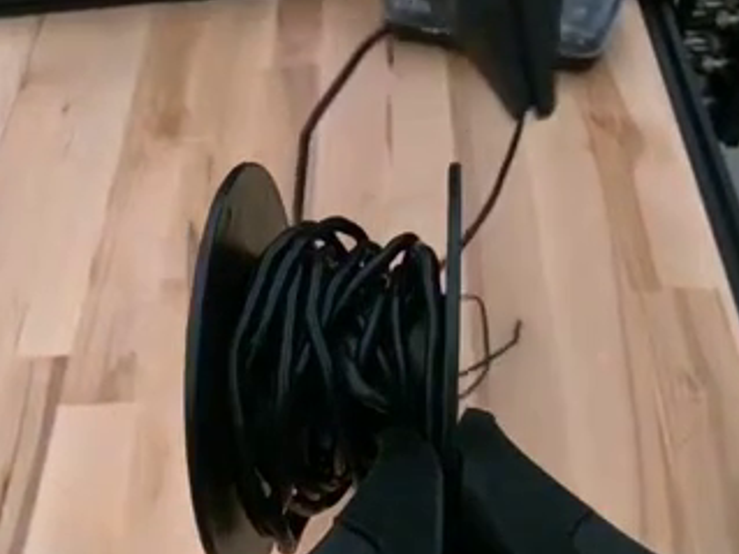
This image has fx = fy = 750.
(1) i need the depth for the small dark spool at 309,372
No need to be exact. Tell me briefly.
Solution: Approximately 12 centimetres.
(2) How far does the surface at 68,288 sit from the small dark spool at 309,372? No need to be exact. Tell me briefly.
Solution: Best guess: 36 centimetres.
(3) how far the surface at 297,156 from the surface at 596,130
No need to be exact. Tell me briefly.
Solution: Looks like 19 centimetres.
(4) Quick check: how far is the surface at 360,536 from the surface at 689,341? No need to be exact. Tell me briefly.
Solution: ~36 centimetres
